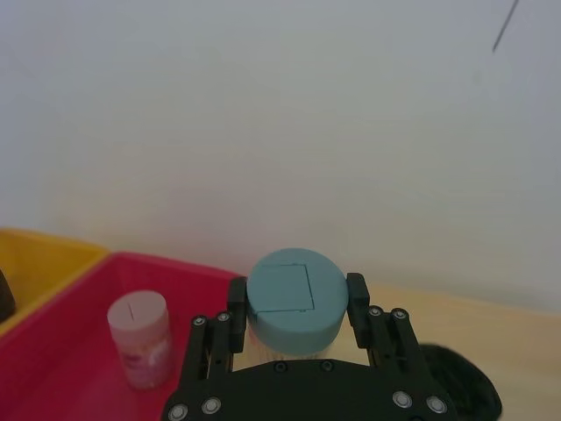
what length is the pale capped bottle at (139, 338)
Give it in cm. It comes to about 9.2 cm.
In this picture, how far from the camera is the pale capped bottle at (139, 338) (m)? I'd say 0.295 m.
